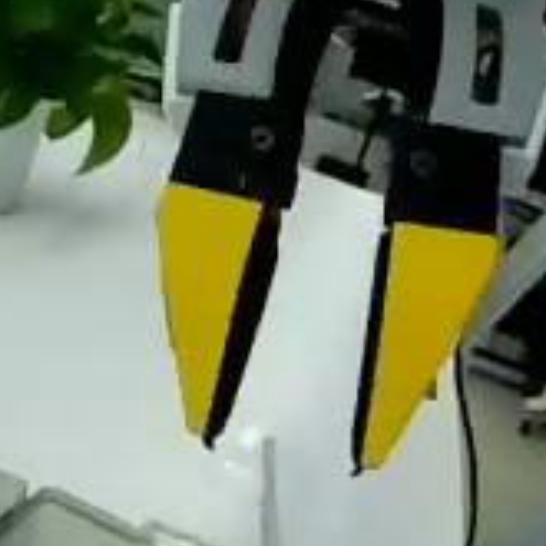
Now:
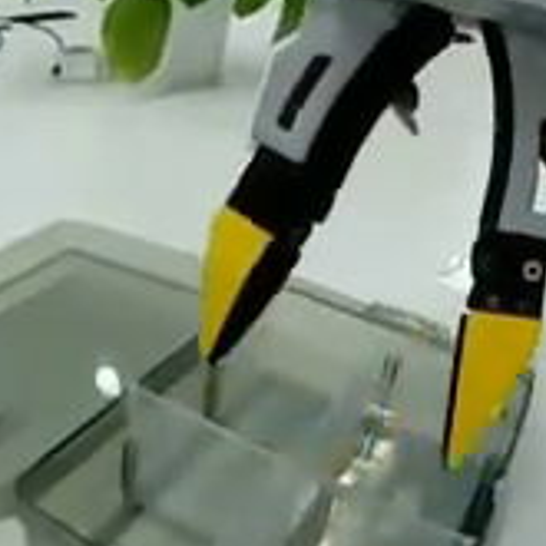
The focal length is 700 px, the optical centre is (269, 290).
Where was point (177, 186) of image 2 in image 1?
out of view
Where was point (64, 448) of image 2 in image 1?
out of view
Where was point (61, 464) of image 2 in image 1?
out of view
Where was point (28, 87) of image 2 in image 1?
out of view
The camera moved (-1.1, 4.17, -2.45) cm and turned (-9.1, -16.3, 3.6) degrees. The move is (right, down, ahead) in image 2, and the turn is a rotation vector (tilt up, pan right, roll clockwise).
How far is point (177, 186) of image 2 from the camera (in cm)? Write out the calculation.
Match in image 1: out of view, so can't triangulate
Depth by eye ≈ 48.4 cm
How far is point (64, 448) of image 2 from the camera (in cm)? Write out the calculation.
Match in image 1: out of view, so can't triangulate
Depth by eye ≈ 19.3 cm
